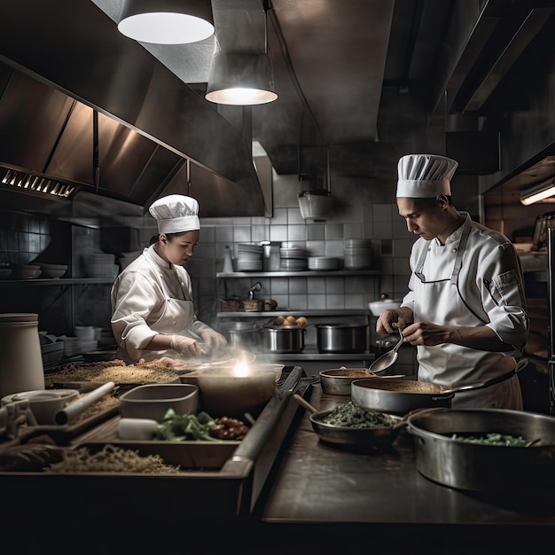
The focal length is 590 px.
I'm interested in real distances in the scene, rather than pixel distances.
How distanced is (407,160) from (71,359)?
7.91ft

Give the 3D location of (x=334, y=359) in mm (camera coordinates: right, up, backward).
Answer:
(465, -667, -4820)

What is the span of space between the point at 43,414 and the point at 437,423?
0.96 m

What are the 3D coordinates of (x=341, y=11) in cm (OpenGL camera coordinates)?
(27, 114, -254)

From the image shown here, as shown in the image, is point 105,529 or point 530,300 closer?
point 105,529

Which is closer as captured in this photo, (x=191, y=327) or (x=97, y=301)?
(x=191, y=327)

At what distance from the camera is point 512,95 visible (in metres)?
4.05

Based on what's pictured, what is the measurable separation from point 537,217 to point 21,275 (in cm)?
389

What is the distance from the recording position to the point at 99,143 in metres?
3.70

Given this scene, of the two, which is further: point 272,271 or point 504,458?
point 272,271

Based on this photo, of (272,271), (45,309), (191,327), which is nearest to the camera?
(191,327)

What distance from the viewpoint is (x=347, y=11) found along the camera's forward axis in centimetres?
254

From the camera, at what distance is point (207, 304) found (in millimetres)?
5746

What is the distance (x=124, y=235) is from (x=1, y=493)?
420 cm

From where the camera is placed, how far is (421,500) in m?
1.17

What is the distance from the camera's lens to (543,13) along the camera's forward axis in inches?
95.2

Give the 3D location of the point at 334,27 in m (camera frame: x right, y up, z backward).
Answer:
(0.26, 1.13, -2.68)

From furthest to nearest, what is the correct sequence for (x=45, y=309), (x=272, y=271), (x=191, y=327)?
(x=272, y=271)
(x=45, y=309)
(x=191, y=327)

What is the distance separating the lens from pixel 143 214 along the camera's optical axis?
4770mm

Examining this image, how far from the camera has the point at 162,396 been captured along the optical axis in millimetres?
1618

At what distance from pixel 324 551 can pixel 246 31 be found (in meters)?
2.00

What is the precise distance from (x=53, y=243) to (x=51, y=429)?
3.35 m

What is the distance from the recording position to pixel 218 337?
3141mm
